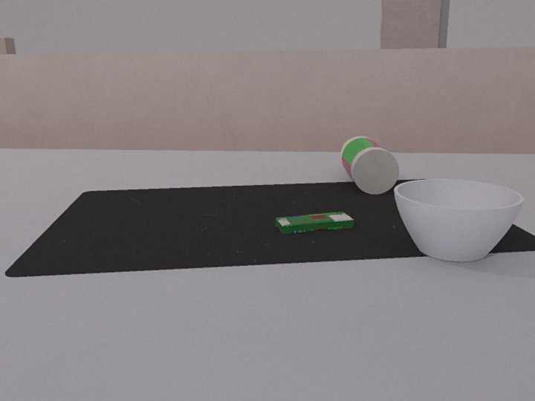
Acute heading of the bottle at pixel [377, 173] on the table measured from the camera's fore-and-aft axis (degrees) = 0
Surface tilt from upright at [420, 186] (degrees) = 11
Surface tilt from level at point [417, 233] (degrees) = 62
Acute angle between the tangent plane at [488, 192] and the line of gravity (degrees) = 14
